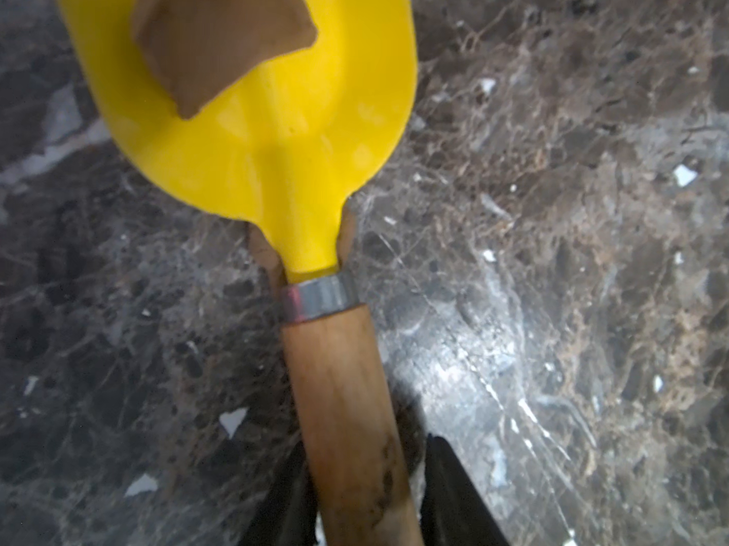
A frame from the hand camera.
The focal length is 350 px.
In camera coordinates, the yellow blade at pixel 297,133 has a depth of 8.0 centimeters.
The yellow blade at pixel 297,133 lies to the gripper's left.
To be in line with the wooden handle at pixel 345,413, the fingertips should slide 0.5 centimeters left.
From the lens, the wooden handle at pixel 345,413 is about 7.5 centimeters away.
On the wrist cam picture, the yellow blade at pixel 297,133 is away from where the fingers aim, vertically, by 7.6 centimeters up.
